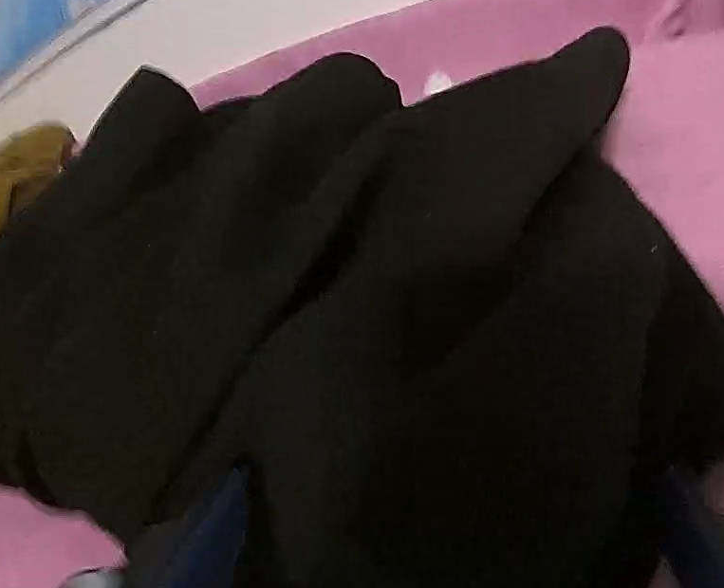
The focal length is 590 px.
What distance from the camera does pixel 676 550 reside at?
0.080 metres

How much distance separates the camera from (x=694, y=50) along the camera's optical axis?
0.246 m

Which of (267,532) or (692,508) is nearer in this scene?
(692,508)

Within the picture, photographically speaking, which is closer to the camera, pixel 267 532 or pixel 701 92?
pixel 267 532

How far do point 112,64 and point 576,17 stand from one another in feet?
1.339

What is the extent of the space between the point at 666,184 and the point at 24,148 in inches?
21.90

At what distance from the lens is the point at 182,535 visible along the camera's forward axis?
0.081 meters

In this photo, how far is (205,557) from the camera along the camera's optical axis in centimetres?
8.3

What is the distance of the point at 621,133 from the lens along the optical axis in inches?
8.41

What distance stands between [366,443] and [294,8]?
1.338 feet

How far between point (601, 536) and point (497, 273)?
53 millimetres

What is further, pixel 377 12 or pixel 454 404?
pixel 377 12

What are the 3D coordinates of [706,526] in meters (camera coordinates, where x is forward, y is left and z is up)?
(0.072, -0.051, -0.035)

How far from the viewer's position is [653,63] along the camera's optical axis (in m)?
0.248

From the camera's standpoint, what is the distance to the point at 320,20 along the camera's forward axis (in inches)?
16.54

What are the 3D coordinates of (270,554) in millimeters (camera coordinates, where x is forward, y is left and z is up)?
(102, 18, -48)

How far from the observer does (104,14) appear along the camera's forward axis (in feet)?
1.497

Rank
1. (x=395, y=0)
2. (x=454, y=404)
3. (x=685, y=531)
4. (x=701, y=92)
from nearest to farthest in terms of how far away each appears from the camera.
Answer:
(x=685, y=531) < (x=454, y=404) < (x=701, y=92) < (x=395, y=0)

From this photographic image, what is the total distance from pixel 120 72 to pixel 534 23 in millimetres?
371

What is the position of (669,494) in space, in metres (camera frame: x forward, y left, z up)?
(0.086, -0.052, -0.035)

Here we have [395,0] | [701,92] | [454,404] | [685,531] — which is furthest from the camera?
[395,0]

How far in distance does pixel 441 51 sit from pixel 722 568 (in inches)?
15.75

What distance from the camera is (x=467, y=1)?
372mm
